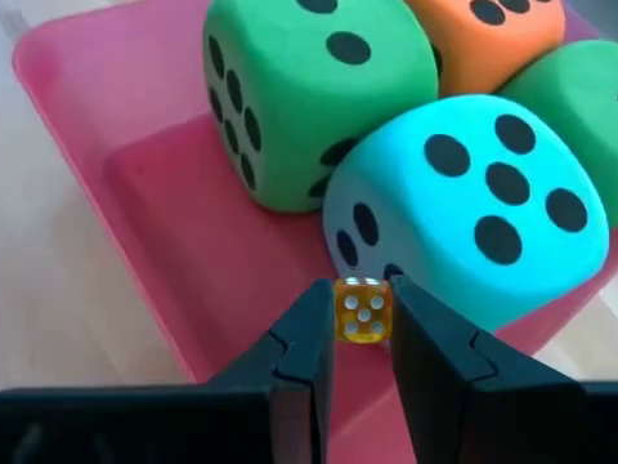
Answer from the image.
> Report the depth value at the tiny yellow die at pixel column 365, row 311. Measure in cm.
10.6 centimetres
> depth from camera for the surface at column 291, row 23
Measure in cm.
15.2 centimetres
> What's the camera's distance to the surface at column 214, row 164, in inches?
8.5 inches
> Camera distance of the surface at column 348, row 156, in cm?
15.5 centimetres
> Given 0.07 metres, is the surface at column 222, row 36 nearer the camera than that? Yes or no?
no
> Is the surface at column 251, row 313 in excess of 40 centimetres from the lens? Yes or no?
no
